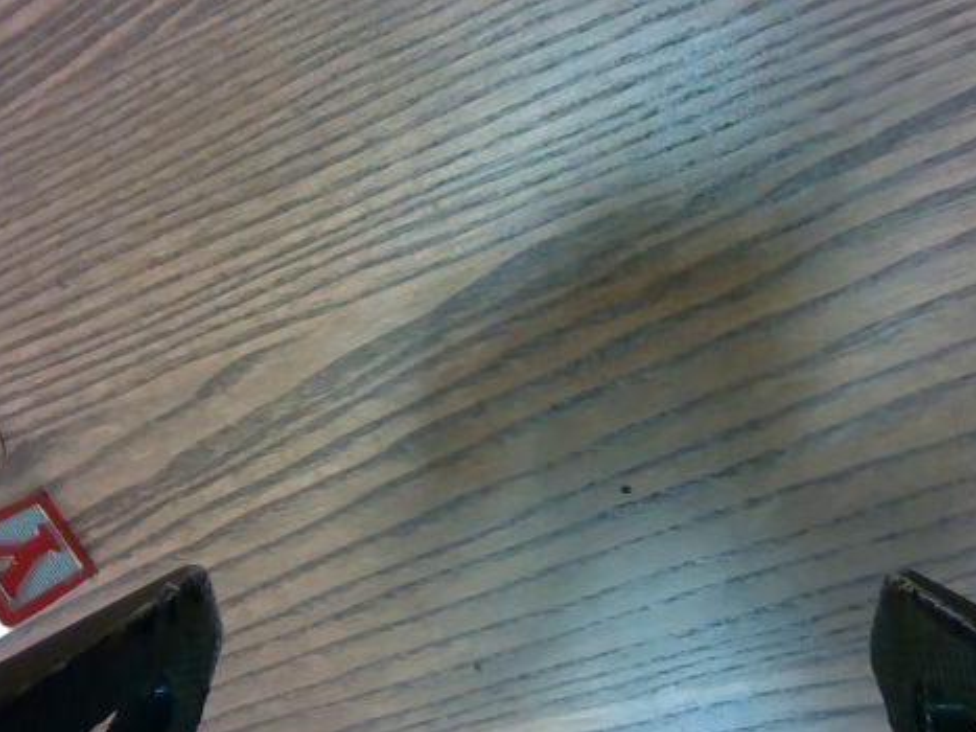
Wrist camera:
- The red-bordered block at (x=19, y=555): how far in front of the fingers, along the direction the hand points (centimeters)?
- About 7.0 centimeters.
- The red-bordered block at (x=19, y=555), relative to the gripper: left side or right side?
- Left.
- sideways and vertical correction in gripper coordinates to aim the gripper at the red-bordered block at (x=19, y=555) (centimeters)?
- 14.2 centimeters to the left / 5.3 centimeters down.
